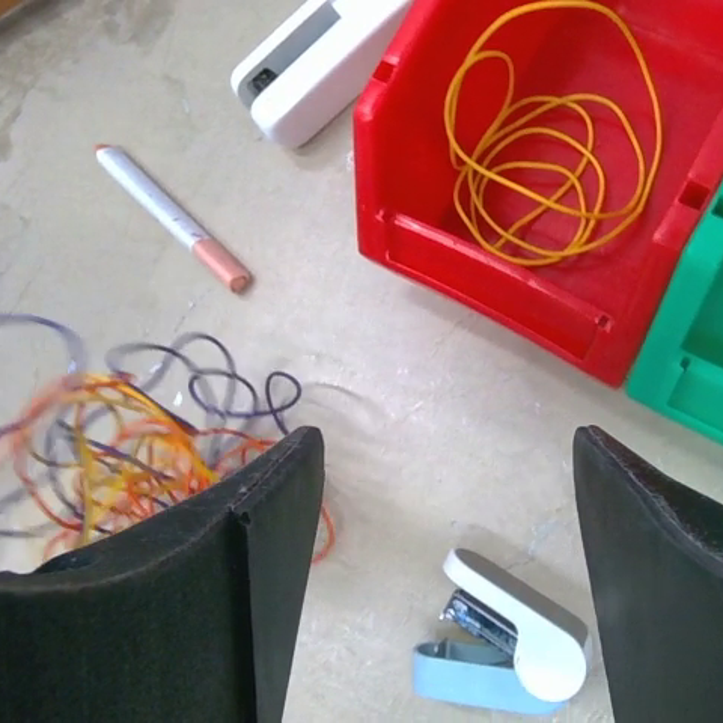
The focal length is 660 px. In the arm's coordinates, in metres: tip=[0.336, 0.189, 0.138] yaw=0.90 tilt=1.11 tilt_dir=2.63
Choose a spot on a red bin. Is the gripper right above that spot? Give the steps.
Red bin: at (488, 286)
Going straight down, the gripper lands at: (541, 465)
Error right in the picture ≈ -0.011 m
Error up in the picture ≈ 0.063 m
Picture right, in the arm's axes = (cos(yaw), sin(yaw)) = (cos(0.90), sin(0.90)) = (0.622, 0.783)
Picture up, in the arm's axes = (-sin(yaw), cos(yaw)) = (-0.783, 0.622)
Move = error right · picture right + error up · picture up = -0.011 · (0.622, 0.783) + 0.063 · (-0.783, 0.622) = (-0.056, 0.031) m
New position = tip + move = (0.336, 0.189) + (-0.056, 0.031) = (0.280, 0.220) m
Distance to move = √((-0.056)² + 0.031²) = 0.064 m
Lined up (within 0.02 m)? 0.064 ≥ 0.02, so no
